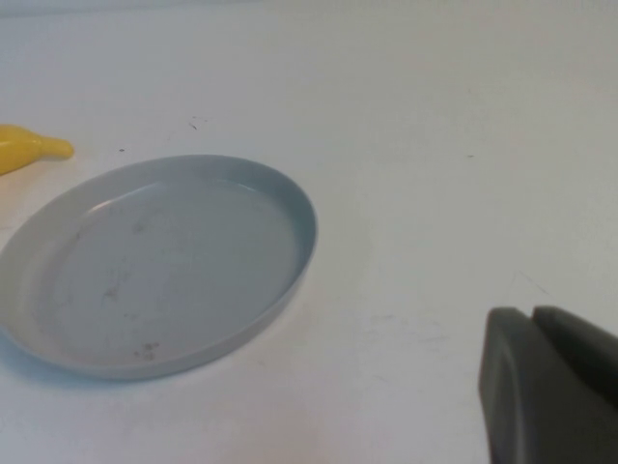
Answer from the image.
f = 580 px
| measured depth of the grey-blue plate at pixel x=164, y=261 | 36.1 centimeters |
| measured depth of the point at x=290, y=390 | 28.3 centimeters |
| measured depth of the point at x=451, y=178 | 40.3 centimeters |
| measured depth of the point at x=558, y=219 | 36.0 centimeters |
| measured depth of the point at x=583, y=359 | 9.4 centimeters |
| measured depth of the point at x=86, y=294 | 34.5 centimeters |
